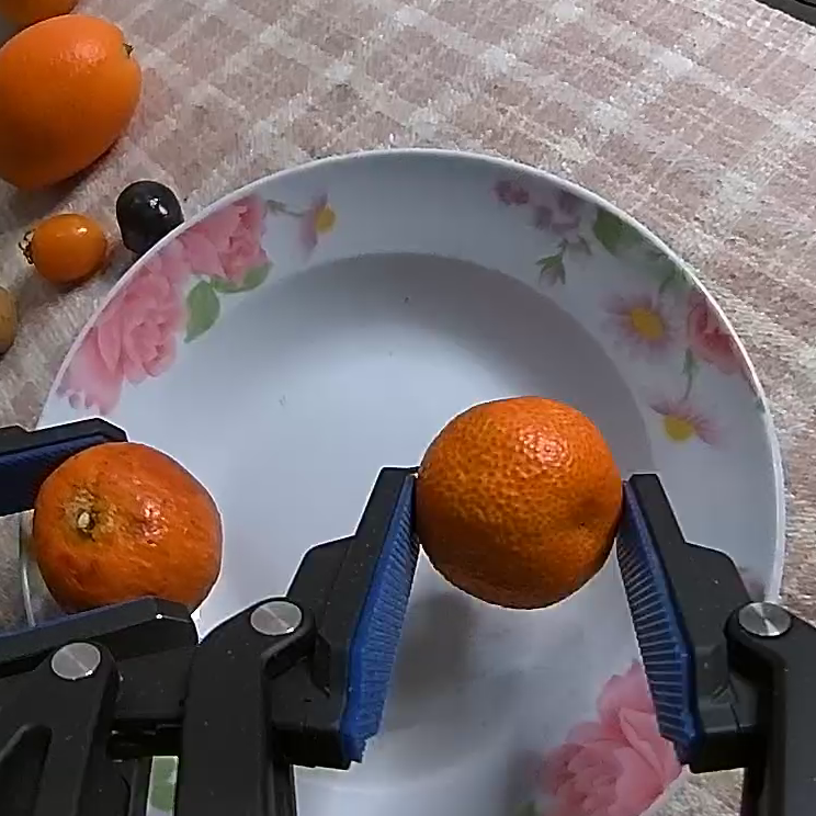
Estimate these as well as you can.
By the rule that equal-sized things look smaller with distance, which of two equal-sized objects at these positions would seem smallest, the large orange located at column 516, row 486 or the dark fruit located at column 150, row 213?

the dark fruit

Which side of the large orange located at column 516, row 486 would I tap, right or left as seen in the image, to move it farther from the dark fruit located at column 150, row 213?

left

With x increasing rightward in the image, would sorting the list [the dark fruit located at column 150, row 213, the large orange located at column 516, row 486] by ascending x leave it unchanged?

yes

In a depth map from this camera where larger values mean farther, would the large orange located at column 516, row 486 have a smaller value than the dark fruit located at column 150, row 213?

yes

